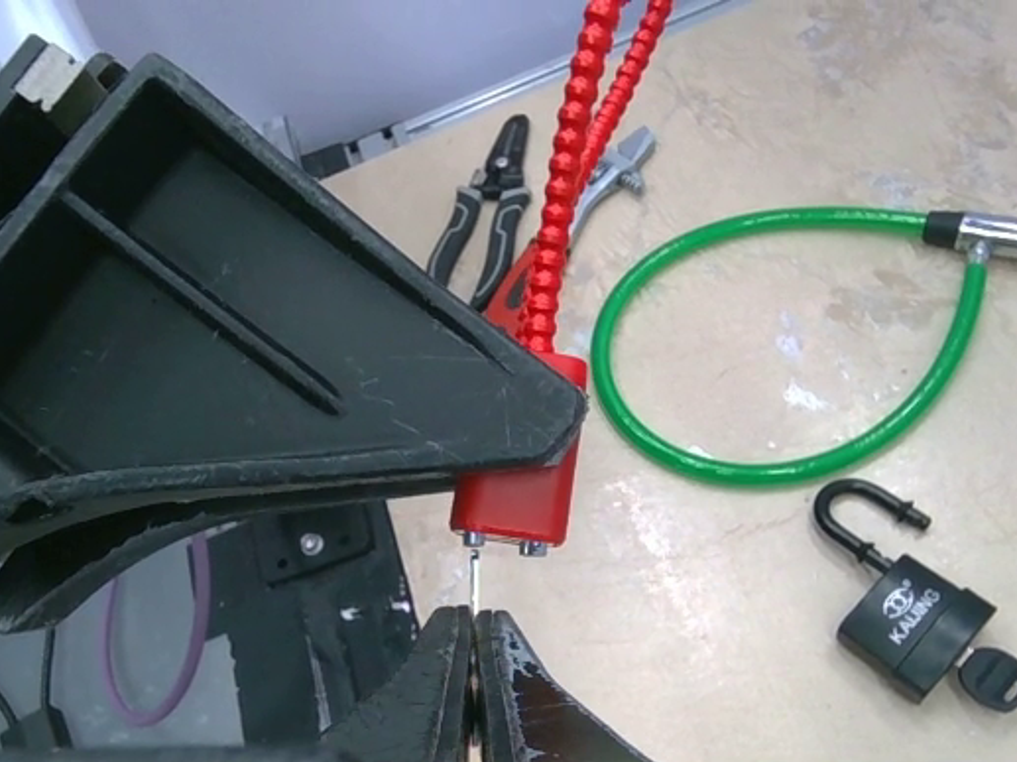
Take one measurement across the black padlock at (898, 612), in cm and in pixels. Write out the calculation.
Actual size ~ 5.4 cm
Edges: (851, 648), (944, 579)
Size in pixels = sqrt((944 - 851)**2 + (648 - 579)**2) = 116 px
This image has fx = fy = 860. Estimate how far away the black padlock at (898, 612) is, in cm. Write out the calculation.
Depth = focal length * actual size / size in pixels = 860 * 5.4 / 116 = 40.0 cm
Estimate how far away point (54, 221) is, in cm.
11.8
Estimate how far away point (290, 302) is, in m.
0.129
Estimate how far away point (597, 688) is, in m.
0.444
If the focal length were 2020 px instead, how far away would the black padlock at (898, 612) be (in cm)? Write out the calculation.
Depth = focal length * actual size / size in pixels = 2020 * 5.4 / 116 = 94.0 cm
